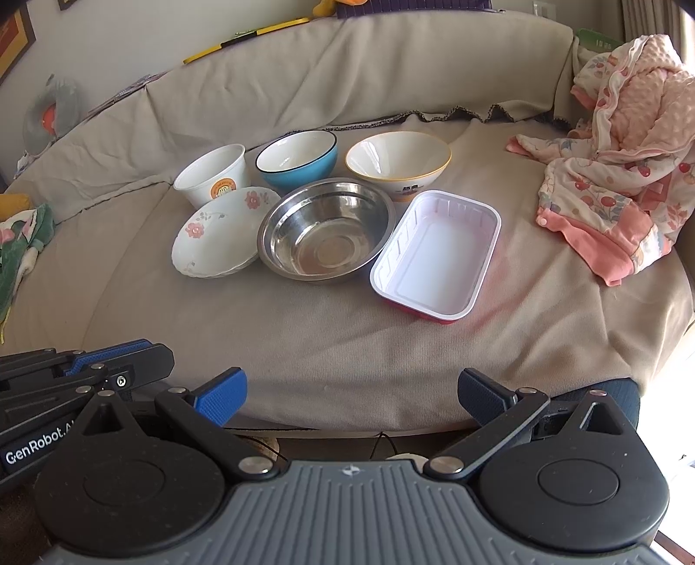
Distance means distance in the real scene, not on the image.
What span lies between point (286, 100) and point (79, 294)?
2.148 ft

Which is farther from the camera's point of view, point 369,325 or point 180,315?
point 180,315

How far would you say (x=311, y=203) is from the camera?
433 mm

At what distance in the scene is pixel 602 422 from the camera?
0.221 ft

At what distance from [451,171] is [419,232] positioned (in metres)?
0.16

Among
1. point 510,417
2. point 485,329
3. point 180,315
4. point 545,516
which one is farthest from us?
point 180,315

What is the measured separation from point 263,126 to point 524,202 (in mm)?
617

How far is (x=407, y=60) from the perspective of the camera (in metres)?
0.58

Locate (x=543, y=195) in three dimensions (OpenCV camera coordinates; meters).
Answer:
(0.286, -0.145, 0.408)

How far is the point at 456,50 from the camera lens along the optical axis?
21.70 inches

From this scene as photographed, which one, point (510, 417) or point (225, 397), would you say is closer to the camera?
point (510, 417)

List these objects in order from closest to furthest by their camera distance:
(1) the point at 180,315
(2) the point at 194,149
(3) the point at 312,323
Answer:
(3) the point at 312,323
(1) the point at 180,315
(2) the point at 194,149

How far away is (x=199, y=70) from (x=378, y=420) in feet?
2.74

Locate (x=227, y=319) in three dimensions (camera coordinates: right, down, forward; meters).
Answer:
(-0.160, 0.034, 0.400)

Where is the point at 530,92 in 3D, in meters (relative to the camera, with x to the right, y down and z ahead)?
(0.429, -0.479, 0.580)

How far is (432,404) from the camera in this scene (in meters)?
0.33

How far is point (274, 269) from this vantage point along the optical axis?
0.36m

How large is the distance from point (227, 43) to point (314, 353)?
719 mm

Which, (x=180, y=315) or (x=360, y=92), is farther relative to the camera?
(x=360, y=92)

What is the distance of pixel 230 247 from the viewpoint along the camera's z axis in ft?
1.53

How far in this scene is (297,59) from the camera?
591 mm

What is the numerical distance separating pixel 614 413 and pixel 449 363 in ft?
0.87

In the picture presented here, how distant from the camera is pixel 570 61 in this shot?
48.7 centimetres
